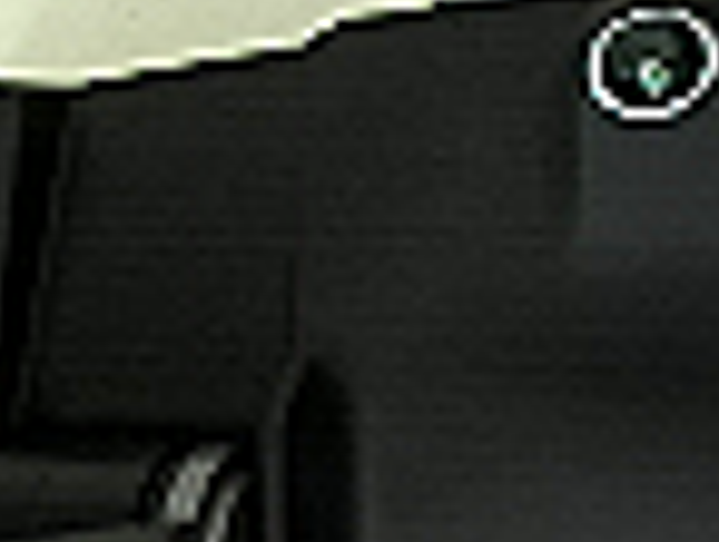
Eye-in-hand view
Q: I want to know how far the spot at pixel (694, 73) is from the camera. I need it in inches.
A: 18.0 in.
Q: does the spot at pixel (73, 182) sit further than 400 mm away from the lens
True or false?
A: True.
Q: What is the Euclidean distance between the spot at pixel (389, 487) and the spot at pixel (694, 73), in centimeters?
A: 24.3 cm.
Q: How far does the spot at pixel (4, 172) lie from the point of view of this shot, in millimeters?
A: 553 mm.
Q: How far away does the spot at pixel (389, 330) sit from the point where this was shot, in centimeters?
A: 45.5 cm.
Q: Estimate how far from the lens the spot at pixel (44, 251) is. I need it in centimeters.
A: 56.2 cm.
